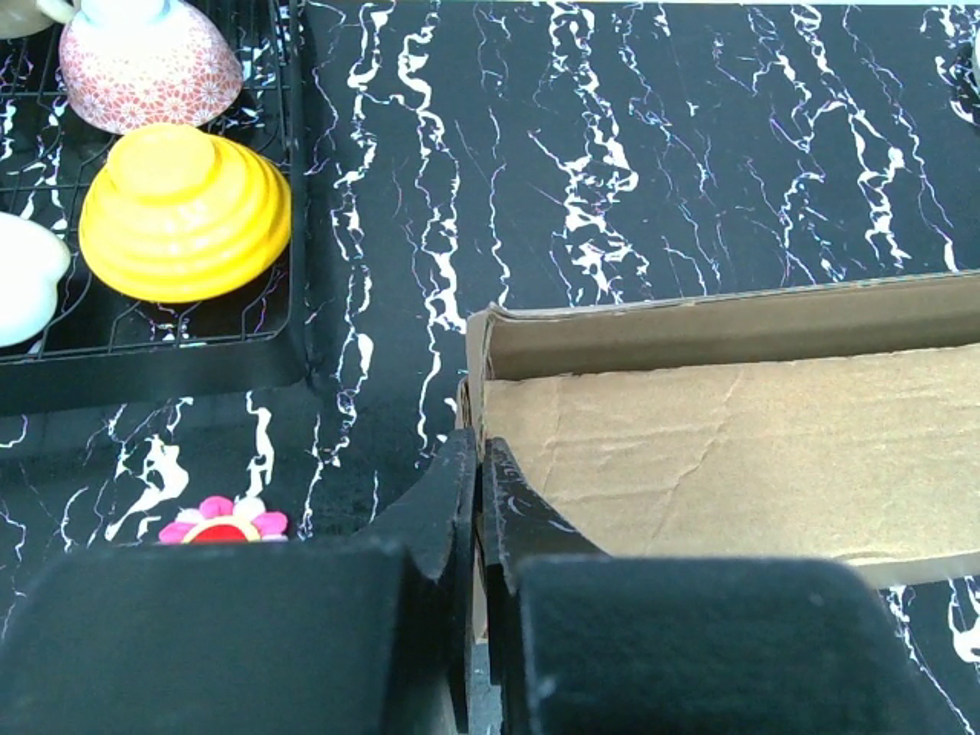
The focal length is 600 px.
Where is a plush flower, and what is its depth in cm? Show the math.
Pixel: (219, 521)
Edge pixels: (175, 519), (287, 519)
Apparent size = 287 - 175 = 112 px
True size: about 5.7 cm
Depth = focal length * true size / apparent size = 600 * 5.7 / 112 = 30.5 cm
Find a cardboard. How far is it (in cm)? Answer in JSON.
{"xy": [801, 421], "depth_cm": 15.9}
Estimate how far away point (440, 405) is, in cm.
35.0
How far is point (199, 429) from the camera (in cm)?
33.6
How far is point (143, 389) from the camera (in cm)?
30.4
